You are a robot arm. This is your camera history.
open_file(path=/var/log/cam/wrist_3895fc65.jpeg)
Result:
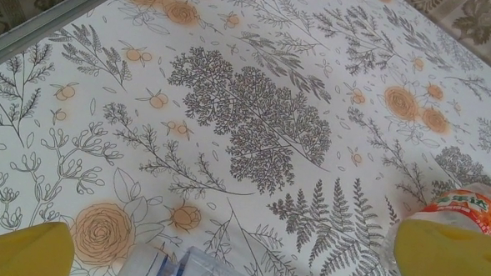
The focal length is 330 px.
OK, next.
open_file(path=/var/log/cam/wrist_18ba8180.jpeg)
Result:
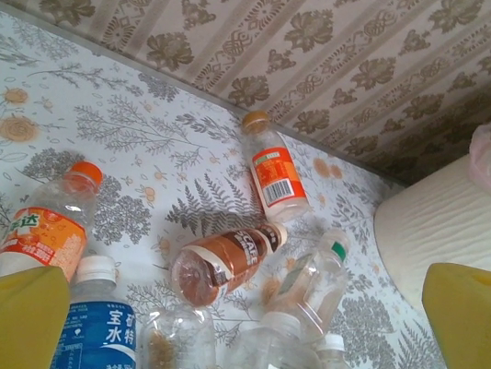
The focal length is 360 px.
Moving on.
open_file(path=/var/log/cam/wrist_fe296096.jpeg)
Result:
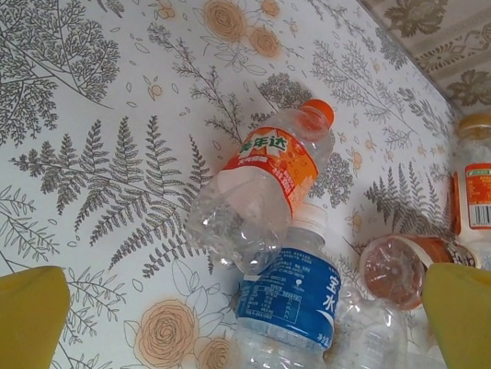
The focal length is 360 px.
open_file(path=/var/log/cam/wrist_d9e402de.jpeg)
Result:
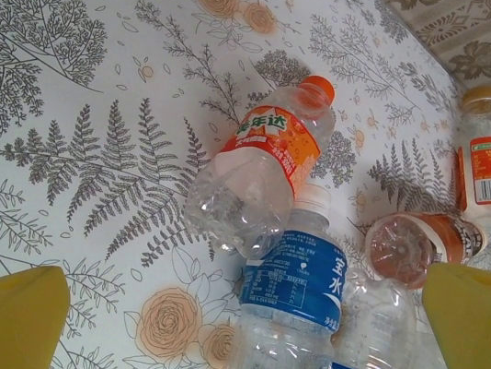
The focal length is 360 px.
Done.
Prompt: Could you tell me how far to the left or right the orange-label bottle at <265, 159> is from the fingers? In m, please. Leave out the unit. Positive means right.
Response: +0.013

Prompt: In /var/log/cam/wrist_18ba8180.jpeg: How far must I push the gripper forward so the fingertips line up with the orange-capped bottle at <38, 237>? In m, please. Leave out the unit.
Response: 0.132

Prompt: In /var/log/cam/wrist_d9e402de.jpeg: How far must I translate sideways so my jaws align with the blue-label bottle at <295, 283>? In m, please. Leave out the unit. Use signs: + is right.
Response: +0.030

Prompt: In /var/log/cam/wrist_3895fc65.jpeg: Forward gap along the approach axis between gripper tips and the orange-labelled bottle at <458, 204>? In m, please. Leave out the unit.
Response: 0.121

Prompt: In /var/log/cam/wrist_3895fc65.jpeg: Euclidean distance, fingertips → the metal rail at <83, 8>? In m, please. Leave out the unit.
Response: 0.277

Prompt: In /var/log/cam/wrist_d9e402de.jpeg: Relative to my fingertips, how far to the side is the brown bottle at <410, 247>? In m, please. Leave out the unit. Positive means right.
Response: +0.127

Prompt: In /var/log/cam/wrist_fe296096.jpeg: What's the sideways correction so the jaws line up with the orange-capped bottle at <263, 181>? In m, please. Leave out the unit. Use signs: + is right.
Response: +0.012

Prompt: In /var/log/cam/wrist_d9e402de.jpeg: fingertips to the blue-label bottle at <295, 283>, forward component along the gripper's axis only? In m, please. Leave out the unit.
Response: 0.077

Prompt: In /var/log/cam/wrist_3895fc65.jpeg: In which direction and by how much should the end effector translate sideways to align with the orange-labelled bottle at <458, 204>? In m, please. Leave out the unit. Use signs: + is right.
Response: +0.173

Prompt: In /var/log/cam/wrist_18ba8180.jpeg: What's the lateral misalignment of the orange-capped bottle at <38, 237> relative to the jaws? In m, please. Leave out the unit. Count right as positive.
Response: -0.146

